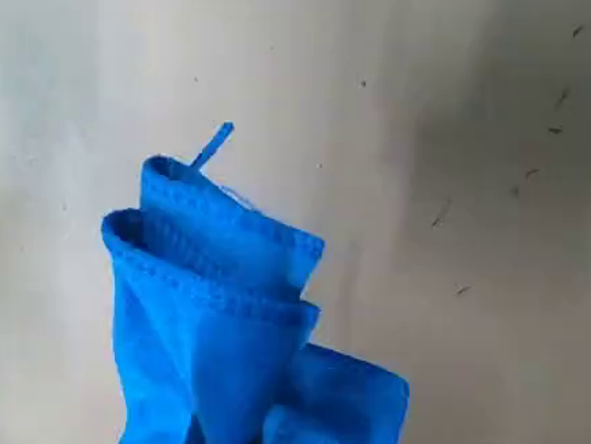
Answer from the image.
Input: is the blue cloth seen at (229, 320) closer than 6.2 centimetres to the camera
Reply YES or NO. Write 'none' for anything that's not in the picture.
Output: NO.
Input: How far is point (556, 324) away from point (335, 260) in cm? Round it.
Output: 16 centimetres.
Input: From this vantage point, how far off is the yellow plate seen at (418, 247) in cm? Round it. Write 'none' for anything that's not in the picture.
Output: none
